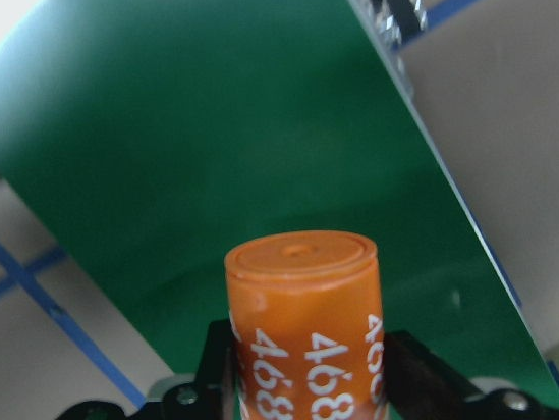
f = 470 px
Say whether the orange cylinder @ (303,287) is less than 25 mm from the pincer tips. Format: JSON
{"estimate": false}
